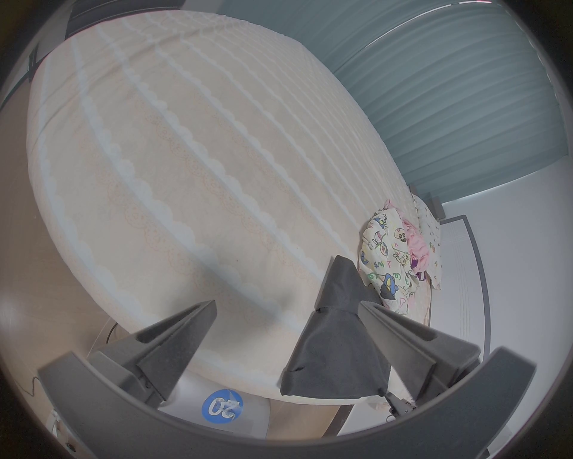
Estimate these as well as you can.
### How far is the spot at pixel [195, 284] from where the picture was taken? Tell me briefly.
Estimated at 0.118 m.

### How far is the spot at pixel [312, 174] from where the picture was taken? Tell me briefly.
Estimated at 0.256 m.

### How far is the spot at pixel [228, 253] from where the picture was taken? Tell me briefly.
Estimated at 0.143 m.

